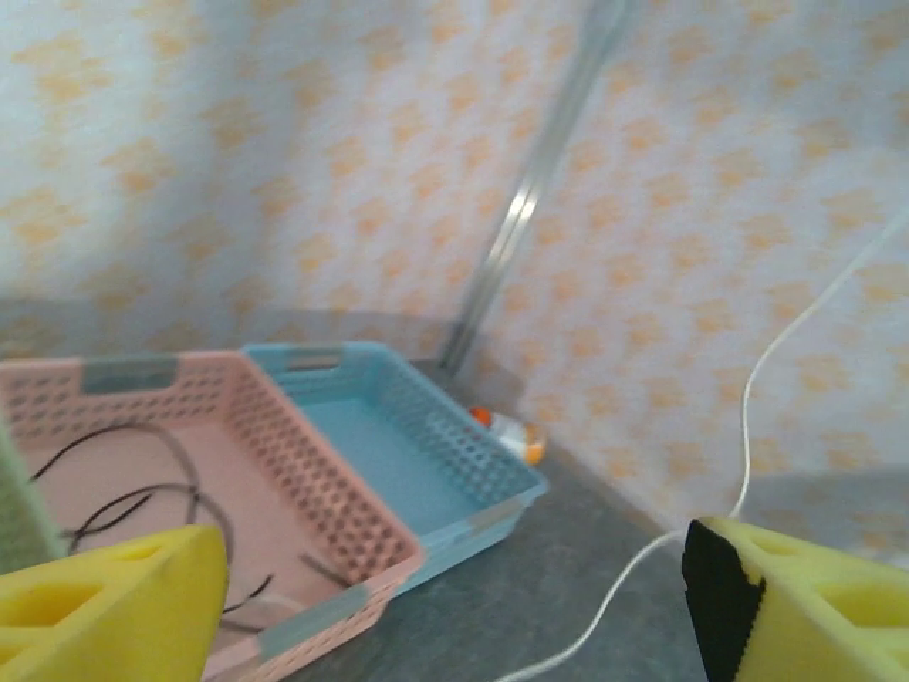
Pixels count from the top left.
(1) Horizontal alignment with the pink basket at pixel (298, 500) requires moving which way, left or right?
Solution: left
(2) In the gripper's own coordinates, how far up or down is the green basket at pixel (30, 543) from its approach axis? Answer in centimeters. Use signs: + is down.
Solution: 16.8
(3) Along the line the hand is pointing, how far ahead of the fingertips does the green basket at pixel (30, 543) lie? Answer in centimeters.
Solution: 16.0
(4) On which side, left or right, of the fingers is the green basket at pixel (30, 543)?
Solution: left
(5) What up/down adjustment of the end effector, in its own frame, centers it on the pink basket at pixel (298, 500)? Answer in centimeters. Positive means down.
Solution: 27.2
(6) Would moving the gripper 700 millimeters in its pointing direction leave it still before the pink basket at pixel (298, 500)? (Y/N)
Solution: N
